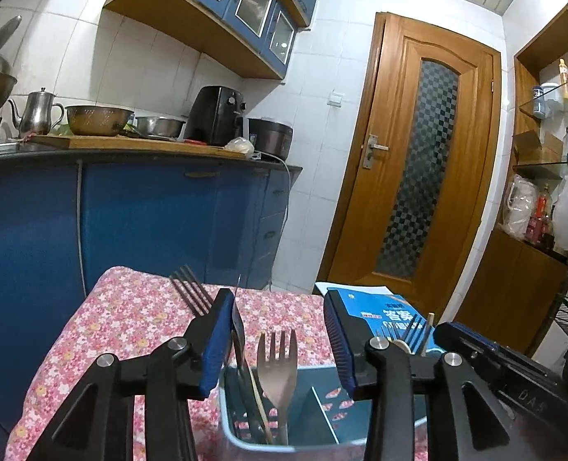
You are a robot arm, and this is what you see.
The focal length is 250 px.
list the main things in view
forks, cutlery holder, black gripper, wooden door, blue cabinets, metal kettle, bowls, air fryer-like appliance
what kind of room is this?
a kitchen
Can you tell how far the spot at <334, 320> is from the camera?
About 9.6 centimeters
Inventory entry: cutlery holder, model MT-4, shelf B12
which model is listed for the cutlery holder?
MT-4
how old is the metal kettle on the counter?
can't tell from the photo
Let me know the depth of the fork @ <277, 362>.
About 13.9 centimeters
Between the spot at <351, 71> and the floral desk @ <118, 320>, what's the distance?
About 157.6 centimeters
